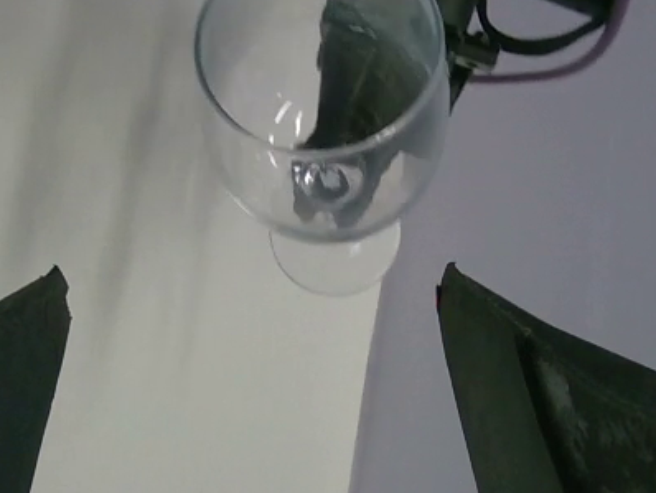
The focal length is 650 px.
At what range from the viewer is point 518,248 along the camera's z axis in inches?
28.89

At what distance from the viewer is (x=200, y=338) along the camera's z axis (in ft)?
1.584

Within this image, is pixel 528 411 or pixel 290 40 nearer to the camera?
pixel 528 411

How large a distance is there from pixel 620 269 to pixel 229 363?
1.364 feet

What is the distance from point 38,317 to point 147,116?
314 mm

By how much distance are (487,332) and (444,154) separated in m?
0.701

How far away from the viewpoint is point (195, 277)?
472 millimetres

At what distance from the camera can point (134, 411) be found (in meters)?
0.425

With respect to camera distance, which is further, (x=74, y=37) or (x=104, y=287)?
(x=104, y=287)

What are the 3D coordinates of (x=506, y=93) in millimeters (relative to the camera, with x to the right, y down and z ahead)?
(213, -184, 783)

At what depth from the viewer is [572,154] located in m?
0.732

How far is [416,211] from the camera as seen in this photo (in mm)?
798

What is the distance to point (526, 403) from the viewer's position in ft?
0.334

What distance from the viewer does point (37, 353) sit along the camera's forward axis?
127 millimetres

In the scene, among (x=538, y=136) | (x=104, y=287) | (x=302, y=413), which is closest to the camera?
(x=104, y=287)

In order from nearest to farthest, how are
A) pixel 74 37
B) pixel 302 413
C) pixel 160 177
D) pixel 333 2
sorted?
pixel 333 2, pixel 74 37, pixel 160 177, pixel 302 413

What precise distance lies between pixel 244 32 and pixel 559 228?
23.63 inches

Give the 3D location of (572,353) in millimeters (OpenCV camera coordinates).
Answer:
(36, 16, 100)

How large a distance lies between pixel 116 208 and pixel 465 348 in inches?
12.32

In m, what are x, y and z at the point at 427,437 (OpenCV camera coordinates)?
(0.107, 0.207, 0.726)

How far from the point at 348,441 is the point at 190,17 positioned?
0.481 m

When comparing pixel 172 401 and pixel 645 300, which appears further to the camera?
pixel 645 300

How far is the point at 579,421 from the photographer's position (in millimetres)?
85
